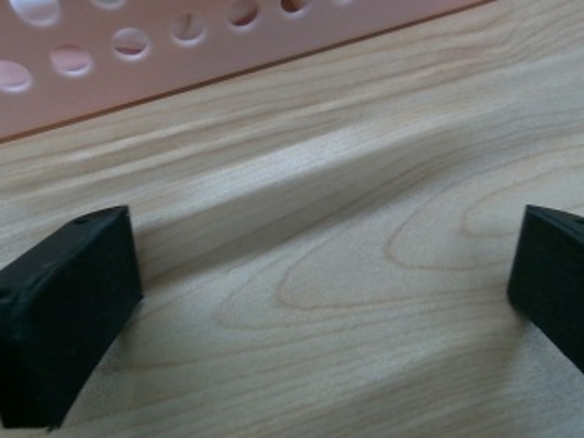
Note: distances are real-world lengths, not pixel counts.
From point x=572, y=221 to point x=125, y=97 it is 115 mm.
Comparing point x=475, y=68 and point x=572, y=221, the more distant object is point x=475, y=68.
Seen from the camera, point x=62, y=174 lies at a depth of 111 mm.
